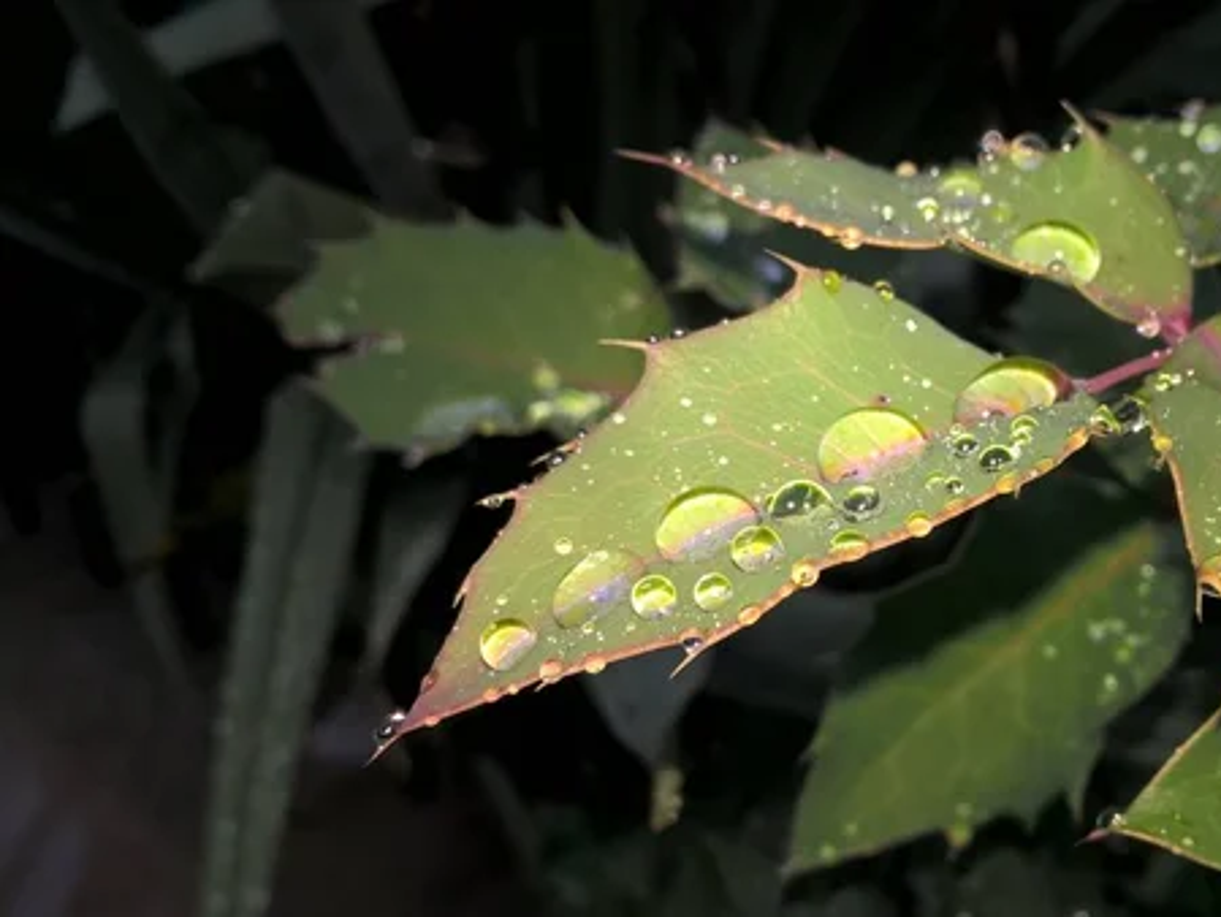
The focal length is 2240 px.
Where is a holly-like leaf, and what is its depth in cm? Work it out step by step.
Location: (744, 486)
Endpoints: (397, 725), (1037, 362)
Apparent size = sqrt((1037 - 397)^2 + (725 - 362)^2) = 736 px
Actual size ≈ 4.4 cm
Distance from the camera = focal length * actual size / apparent size = 2240 * 4.4 / 736 = 13.4 cm
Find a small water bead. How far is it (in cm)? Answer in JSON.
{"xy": [1010, 389], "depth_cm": 14.4}
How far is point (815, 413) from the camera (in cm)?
13.8
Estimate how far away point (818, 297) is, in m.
0.142
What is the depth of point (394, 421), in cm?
20.4
